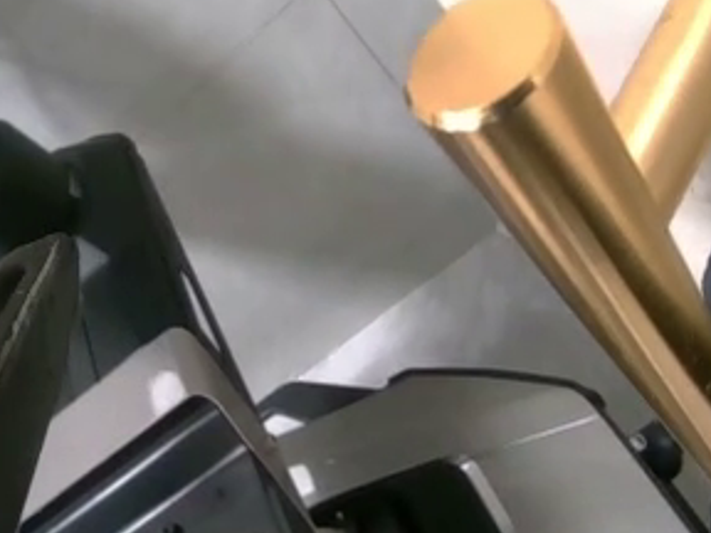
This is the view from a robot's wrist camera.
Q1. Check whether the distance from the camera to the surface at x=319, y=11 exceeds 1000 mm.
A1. No.

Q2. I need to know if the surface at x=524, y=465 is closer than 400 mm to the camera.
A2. No.

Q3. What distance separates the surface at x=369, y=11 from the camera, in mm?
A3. Around 666 mm.

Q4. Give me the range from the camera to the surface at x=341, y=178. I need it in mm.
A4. Around 781 mm.

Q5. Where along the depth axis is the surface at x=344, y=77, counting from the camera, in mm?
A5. Around 703 mm.

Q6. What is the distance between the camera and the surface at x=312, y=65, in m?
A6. Around 0.69 m.

